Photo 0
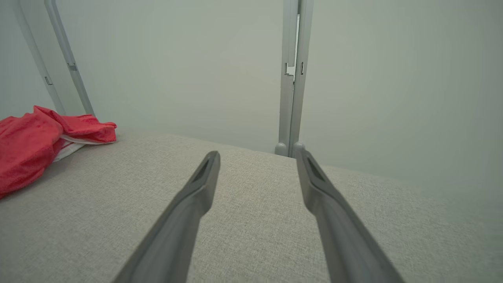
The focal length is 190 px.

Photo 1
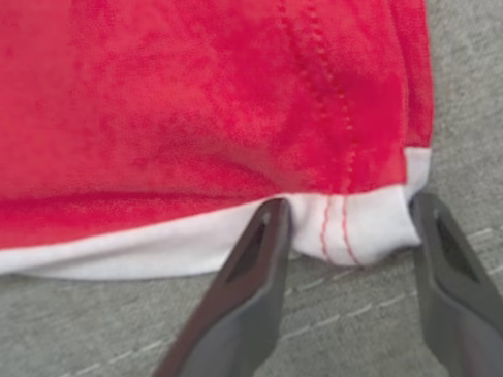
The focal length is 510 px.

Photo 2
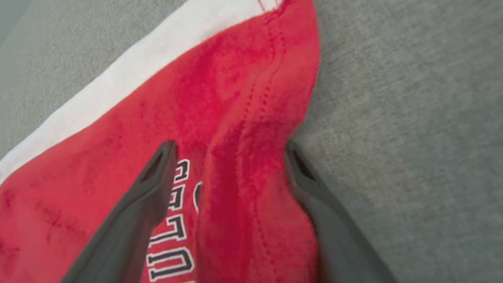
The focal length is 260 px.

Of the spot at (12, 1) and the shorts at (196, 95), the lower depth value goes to the shorts at (196, 95).
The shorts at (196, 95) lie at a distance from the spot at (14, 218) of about 15.5 centimetres.
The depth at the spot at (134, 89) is 11.6 centimetres.
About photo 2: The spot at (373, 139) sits 8.8 centimetres from the camera.
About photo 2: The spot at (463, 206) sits 7.9 centimetres from the camera.
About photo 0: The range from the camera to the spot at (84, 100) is 88.1 centimetres.
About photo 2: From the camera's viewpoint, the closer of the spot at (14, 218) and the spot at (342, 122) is the spot at (342, 122).
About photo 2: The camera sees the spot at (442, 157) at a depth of 8.1 centimetres.
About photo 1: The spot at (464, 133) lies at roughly 9.8 centimetres from the camera.
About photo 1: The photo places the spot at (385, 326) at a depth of 10.8 centimetres.
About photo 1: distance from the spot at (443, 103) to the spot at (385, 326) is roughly 4.9 centimetres
